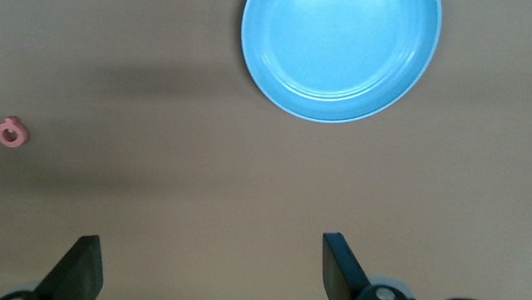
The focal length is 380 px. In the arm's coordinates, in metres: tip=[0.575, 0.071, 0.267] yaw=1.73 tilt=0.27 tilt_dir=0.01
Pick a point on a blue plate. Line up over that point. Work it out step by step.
Blue plate: at (342, 21)
Where the gripper would land: (234, 64)
Offset right in the picture ≈ 0.112 m
Offset up in the picture ≈ 0.048 m
Picture right, in the arm's axes = (cos(yaw), sin(yaw)) = (cos(1.73), sin(1.73)) = (-0.159, 0.987)
Picture up, in the arm's axes = (-sin(yaw), cos(yaw)) = (-0.987, -0.159)
Move = offset right × picture right + offset up × picture up = 0.112 × (-0.159, 0.987) + 0.048 × (-0.987, -0.159) = (-0.065, 0.103) m
New position = tip + move = (0.575, 0.071) + (-0.065, 0.103) = (0.510, 0.174) m
Length of the move = √((-0.065)² + 0.103²) = 0.122 m
Lined up before the move (within 0.02 m)? 0.122 ≥ 0.02, so no
